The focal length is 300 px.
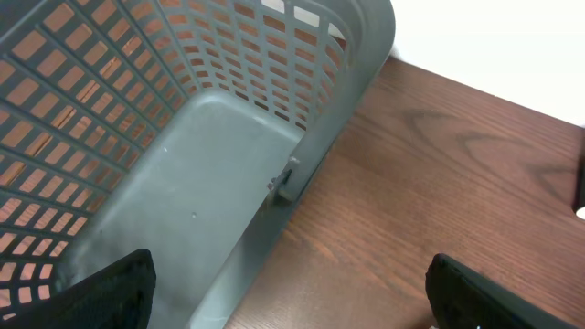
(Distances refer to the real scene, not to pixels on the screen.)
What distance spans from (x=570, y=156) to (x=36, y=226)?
2.375 ft

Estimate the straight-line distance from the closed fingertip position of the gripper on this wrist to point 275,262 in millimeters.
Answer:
333

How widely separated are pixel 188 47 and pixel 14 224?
0.28m

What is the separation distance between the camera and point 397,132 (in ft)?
1.54

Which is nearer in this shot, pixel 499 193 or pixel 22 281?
pixel 22 281

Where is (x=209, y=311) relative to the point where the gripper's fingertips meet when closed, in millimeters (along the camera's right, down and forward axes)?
(-41, 38, 50)

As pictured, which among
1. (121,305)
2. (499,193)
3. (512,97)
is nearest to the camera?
(121,305)

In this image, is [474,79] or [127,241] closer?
[127,241]

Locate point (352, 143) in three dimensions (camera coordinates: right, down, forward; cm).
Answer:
(9.0, -3.3, 46.7)

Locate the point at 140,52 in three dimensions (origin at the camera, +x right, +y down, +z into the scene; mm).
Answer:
(-185, -134, 352)

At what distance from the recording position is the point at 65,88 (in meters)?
0.30

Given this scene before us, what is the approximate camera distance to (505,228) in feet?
1.35

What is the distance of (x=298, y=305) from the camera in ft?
1.28

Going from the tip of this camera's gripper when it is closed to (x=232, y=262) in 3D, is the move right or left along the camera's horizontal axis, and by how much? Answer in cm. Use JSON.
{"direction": "left", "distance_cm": 3.1}

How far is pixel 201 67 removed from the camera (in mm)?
418

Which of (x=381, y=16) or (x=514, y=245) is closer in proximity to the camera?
(x=381, y=16)

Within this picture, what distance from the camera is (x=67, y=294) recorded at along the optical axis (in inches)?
2.55

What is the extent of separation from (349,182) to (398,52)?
0.817 feet

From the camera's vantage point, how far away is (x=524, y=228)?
1.343ft

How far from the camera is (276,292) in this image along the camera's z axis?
1.306ft

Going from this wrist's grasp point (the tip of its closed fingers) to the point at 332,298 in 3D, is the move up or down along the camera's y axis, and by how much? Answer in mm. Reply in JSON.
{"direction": "down", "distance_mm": 143}

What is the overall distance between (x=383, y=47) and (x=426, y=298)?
339 millimetres

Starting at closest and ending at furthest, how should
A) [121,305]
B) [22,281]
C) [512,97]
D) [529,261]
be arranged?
[121,305] < [22,281] < [529,261] < [512,97]

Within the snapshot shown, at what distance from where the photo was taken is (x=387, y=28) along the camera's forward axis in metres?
0.19

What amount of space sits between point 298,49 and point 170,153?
0.26m

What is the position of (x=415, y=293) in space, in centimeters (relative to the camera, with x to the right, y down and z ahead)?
(15.8, 17.0, 38.9)

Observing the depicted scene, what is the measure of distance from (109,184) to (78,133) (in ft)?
0.32
